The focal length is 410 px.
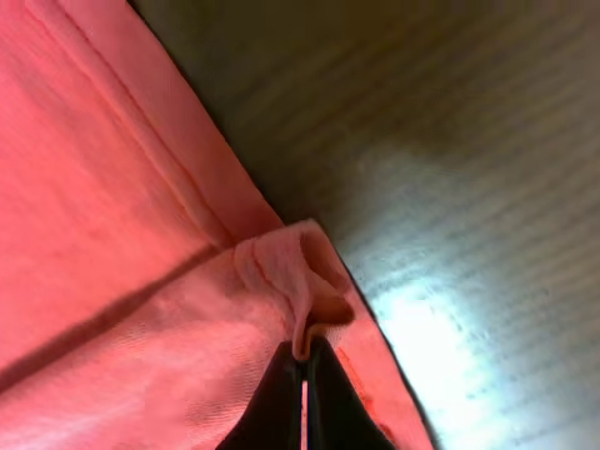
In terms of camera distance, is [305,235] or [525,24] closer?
[525,24]

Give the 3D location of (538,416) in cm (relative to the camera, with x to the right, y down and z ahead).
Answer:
(6.8, 5.5, 11.5)

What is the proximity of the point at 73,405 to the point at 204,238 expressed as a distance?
7.8cm

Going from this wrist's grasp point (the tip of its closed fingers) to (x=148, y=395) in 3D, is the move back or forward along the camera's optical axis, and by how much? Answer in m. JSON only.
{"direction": "forward", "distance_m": 0.031}

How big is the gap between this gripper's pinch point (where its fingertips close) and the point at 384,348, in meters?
0.028

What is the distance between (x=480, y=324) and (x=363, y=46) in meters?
0.075

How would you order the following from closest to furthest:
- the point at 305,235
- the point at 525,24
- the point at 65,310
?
1. the point at 525,24
2. the point at 305,235
3. the point at 65,310

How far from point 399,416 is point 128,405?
0.277ft

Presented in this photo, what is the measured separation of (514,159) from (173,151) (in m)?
0.077

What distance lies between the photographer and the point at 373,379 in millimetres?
114

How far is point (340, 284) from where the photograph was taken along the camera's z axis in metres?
0.103

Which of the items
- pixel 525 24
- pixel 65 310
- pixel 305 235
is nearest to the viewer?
pixel 525 24

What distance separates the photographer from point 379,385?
115 mm

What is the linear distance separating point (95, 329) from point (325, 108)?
0.307 feet

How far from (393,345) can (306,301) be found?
2.9 centimetres

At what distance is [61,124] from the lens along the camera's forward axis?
0.318 ft

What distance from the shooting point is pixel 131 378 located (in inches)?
4.84

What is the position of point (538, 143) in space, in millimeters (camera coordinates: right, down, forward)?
(51, -18, 86)

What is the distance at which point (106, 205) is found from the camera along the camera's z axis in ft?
0.341

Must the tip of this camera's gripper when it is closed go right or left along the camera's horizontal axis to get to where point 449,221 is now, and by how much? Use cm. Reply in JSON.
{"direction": "right", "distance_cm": 3.5}

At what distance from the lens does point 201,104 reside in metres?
0.091

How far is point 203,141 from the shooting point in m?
0.094

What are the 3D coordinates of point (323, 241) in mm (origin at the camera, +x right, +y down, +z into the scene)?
(6, 4, 98)

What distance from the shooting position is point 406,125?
88mm

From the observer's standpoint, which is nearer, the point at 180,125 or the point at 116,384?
the point at 180,125

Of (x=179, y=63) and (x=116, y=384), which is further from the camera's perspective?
(x=116, y=384)

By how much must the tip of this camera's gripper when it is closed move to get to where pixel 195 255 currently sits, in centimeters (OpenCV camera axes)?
(-2.7, -2.6, 1.1)
